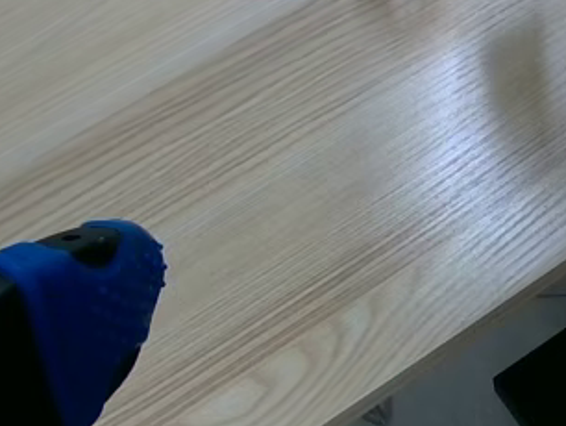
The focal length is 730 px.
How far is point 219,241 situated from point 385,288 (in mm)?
81

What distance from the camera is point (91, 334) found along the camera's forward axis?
0.100 metres

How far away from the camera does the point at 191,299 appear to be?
324mm

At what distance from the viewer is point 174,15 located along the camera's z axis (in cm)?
41.6

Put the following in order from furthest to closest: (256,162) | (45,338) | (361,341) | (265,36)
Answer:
1. (265,36)
2. (256,162)
3. (361,341)
4. (45,338)

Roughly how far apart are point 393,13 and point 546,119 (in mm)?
103

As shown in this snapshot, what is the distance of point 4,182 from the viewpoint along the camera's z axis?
0.391m

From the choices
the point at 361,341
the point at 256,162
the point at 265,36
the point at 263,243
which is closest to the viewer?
the point at 361,341

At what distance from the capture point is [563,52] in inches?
12.91

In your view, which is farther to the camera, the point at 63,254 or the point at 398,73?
the point at 398,73

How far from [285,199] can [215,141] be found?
2.05 inches

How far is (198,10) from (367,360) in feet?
0.742

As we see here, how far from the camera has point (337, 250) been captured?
0.314 meters

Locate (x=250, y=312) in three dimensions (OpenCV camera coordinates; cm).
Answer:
(-1.3, 4.2, 31.2)

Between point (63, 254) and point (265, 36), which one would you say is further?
point (265, 36)

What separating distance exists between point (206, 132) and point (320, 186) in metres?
0.071

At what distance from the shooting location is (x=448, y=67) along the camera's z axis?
1.127 ft

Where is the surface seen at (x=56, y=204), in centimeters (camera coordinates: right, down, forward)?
(-10.9, -0.4, 37.3)

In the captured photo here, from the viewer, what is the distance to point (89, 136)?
1.277 feet

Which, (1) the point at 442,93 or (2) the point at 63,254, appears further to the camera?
(1) the point at 442,93

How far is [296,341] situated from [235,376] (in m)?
0.028

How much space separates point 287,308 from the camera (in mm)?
307

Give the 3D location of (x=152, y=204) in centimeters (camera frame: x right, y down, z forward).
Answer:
(-6.0, -0.4, 35.5)
